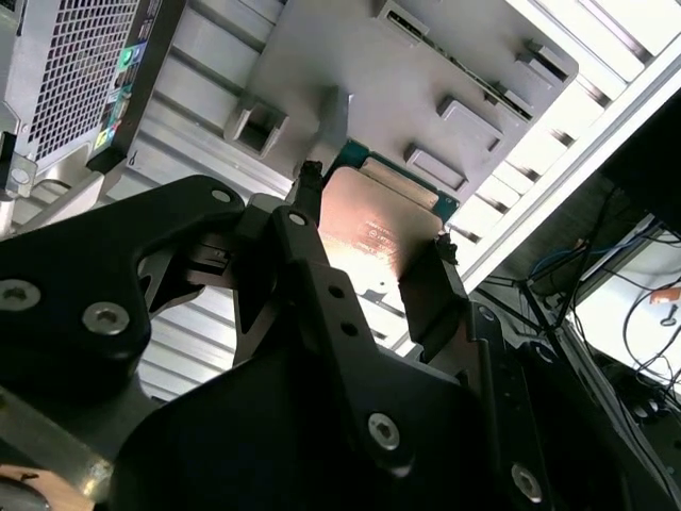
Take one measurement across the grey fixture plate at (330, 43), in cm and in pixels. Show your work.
Physical span ≈ 23.8 cm
Edges: (262, 101), (553, 101)
Apparent span = 553 - 262 = 291 px
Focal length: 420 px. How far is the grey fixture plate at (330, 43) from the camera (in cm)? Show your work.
Distance = focal length · physical span / apparent span = 420 · 23.8 / 291 = 34.4 cm
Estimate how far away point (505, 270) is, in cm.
148.6
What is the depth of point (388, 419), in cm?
6.5
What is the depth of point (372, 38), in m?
0.320
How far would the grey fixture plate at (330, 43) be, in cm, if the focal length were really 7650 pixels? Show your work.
Distance = focal length · physical span / apparent span = 7650 · 23.8 / 291 = 625.7 cm
